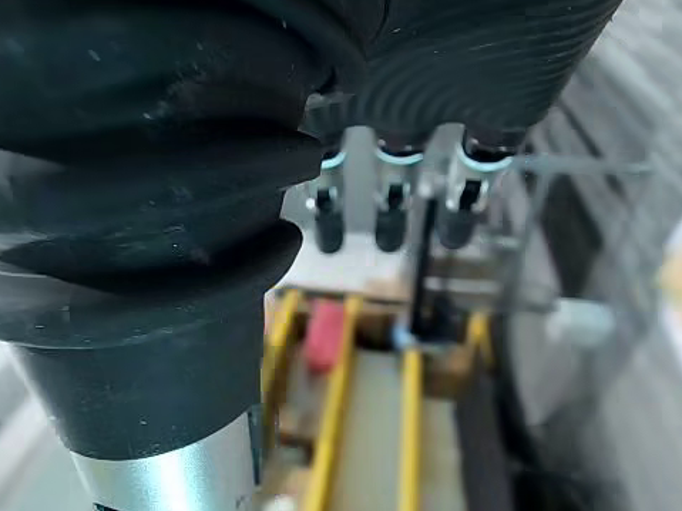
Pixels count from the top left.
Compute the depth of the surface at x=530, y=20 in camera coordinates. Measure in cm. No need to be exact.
7
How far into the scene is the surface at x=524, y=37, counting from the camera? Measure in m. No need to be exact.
0.08
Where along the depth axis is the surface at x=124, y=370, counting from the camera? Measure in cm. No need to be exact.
6
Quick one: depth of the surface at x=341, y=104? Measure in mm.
92
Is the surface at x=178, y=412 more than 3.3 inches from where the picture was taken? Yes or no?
No.
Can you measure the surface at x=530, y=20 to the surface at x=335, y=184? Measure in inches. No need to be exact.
3
